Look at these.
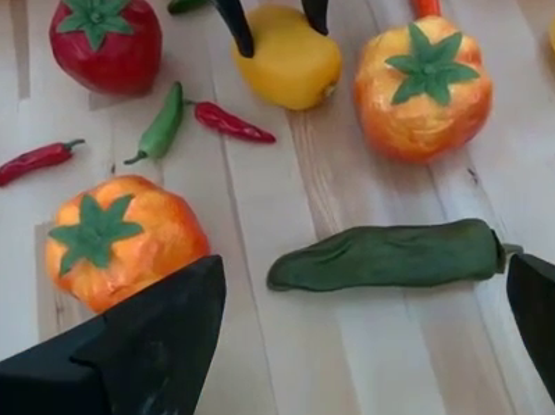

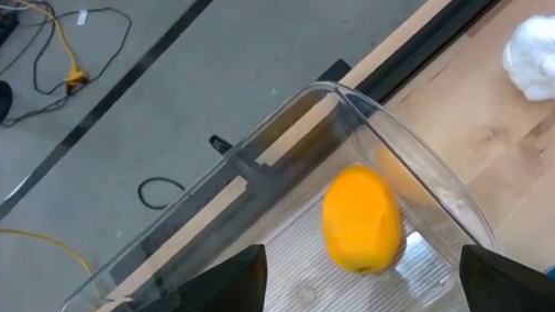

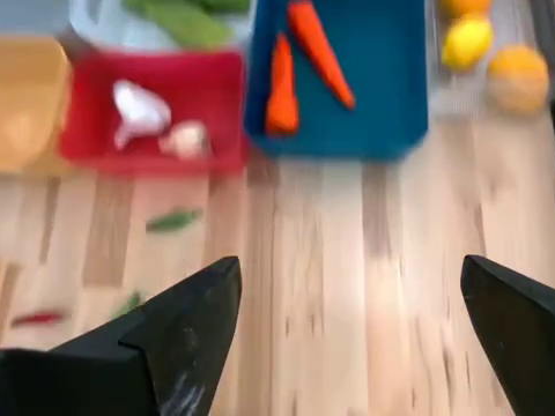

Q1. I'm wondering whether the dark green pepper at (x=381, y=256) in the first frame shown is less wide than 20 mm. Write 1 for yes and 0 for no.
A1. 0

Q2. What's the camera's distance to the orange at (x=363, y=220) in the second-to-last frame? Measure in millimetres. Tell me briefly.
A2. Its depth is about 228 mm.

